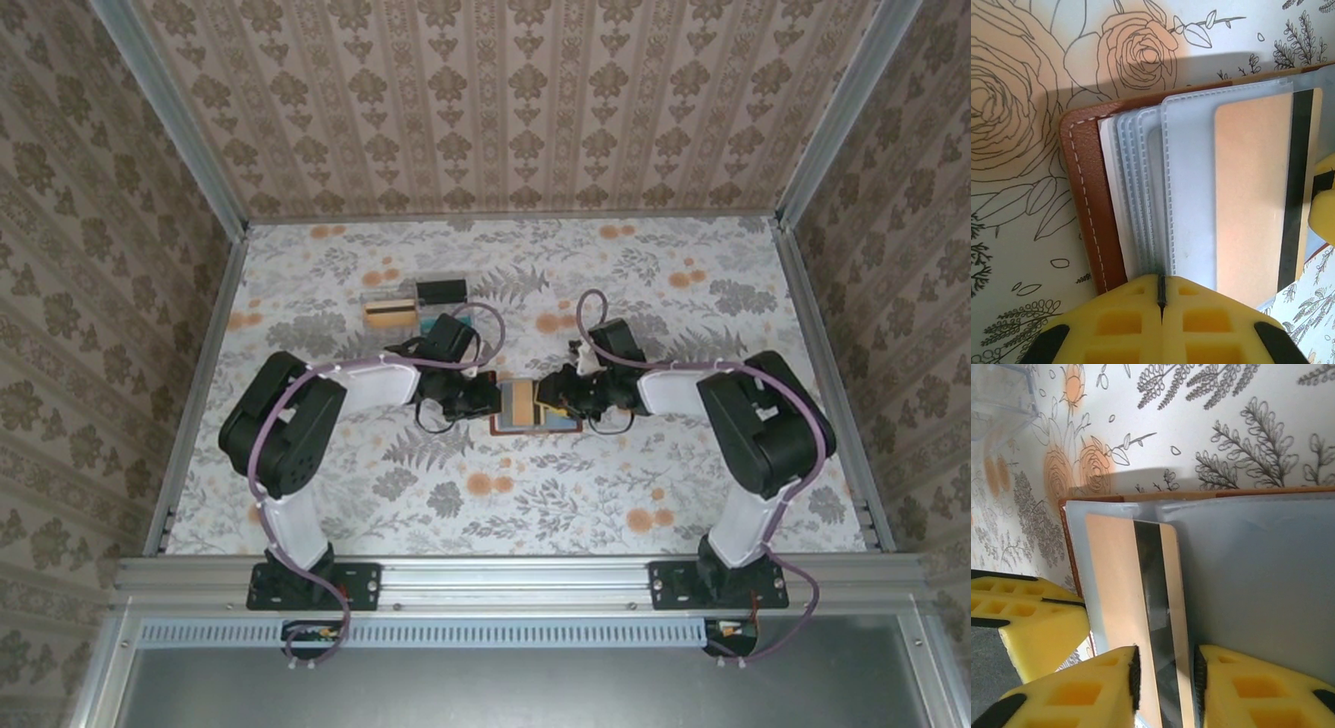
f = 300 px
Pixel (1052, 445) is at a depth of 159 millimeters.
The distance separating pixel (1052, 445) and pixel (1167, 684) is roughly 130 millimeters.
Comparing pixel (1167, 684) with pixel (1295, 474), the nearer to the camera is pixel (1295, 474).
From pixel (1254, 568) to pixel (1303, 473) it is 24 millimeters.
